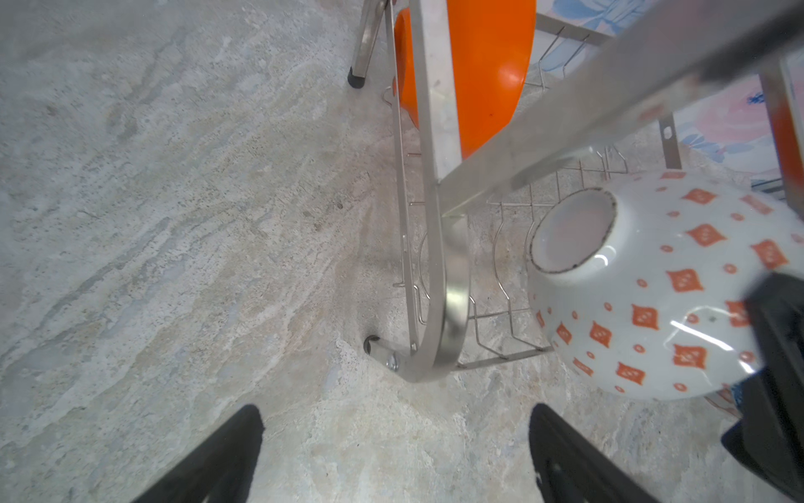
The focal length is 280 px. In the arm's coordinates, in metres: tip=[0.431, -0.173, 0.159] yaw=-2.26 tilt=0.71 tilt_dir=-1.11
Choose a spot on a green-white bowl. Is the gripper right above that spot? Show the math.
Green-white bowl: pixel (652, 283)
Going straight down, the gripper lands at: (334, 356)
Gap right in the picture ≈ 0.104 m
Gap up in the picture ≈ 0.044 m
Picture right, in the arm's axes = (cos(yaw), sin(yaw)) = (cos(-2.26), sin(-2.26)) = (-0.636, -0.772)
Picture up, in the arm's axes = (-sin(yaw), cos(yaw)) = (0.772, -0.636)
Move = gap right · picture right + gap up · picture up = 0.104 · (-0.636, -0.772) + 0.044 · (0.772, -0.636) = (-0.032, -0.108) m
Target = tip + move = (0.431, -0.173) + (-0.032, -0.108) = (0.399, -0.281) m
Length of the move = √((-0.032)² + (-0.108)²) = 0.113 m
Lined up (within 0.02 m)? 0.113 ≥ 0.02, so no
